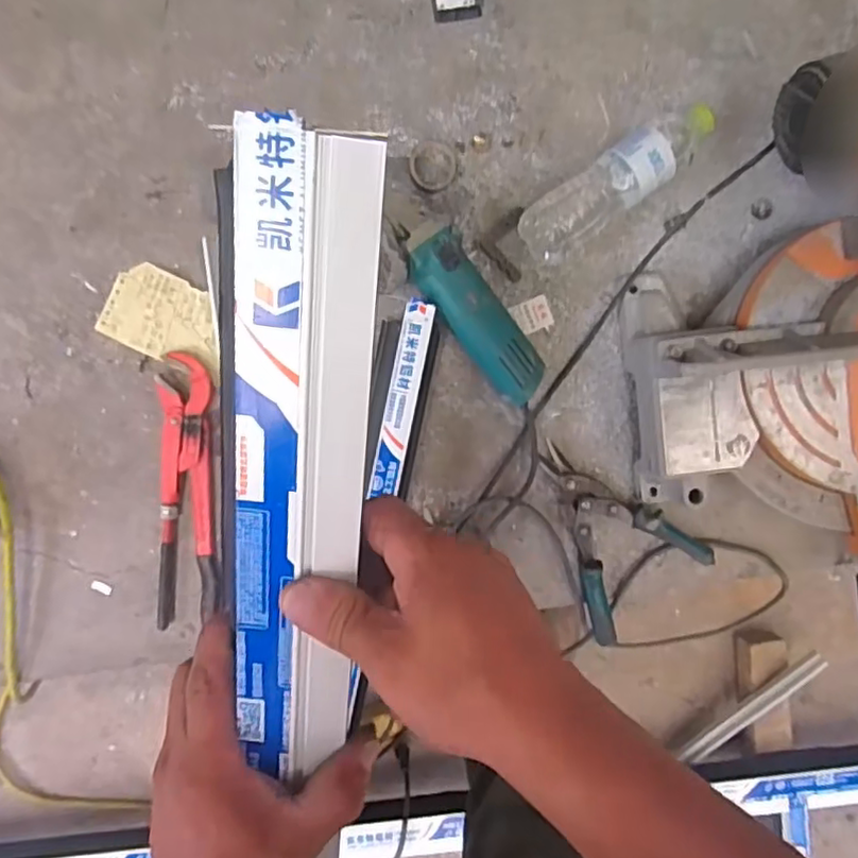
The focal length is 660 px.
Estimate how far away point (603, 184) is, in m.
0.65
